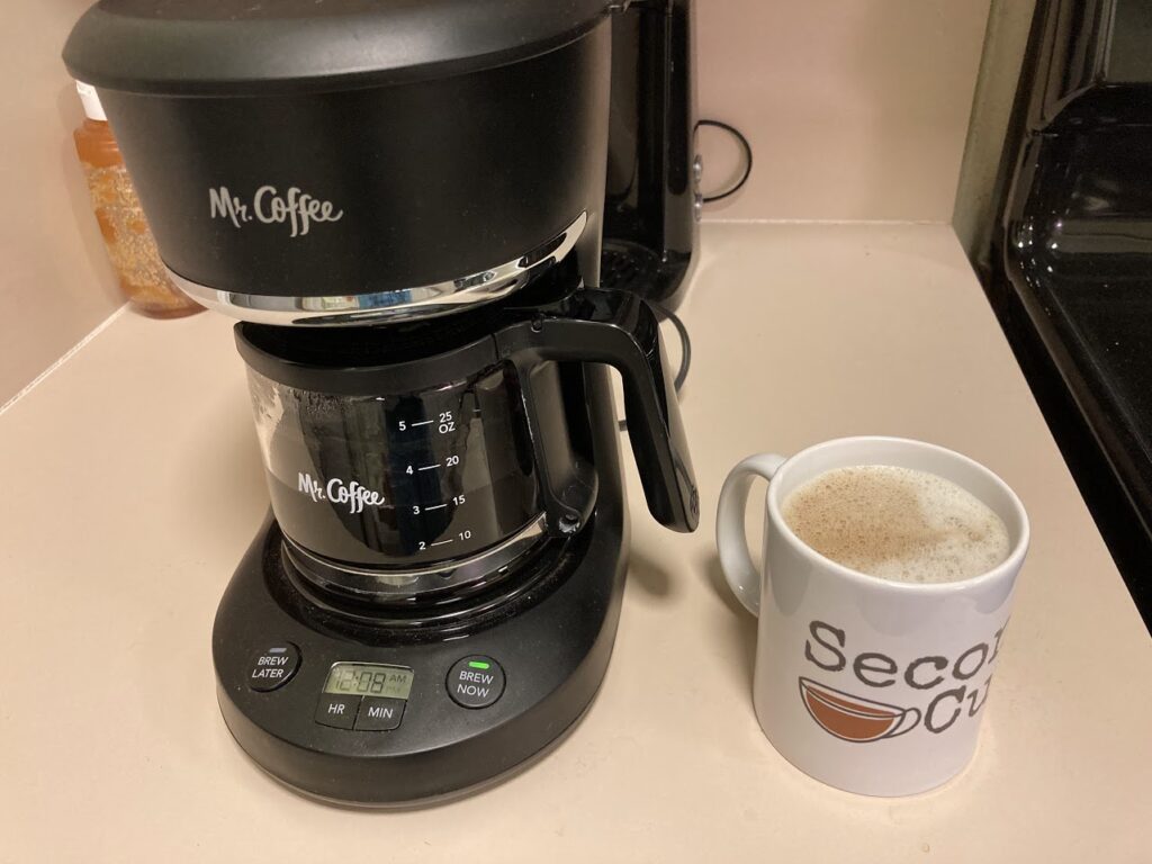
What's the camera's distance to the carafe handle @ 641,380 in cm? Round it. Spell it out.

Fifty centimetres.

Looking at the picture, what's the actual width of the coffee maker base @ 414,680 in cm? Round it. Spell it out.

Fourteen centimetres.

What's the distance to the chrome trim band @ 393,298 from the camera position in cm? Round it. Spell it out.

Forty-five centimetres.

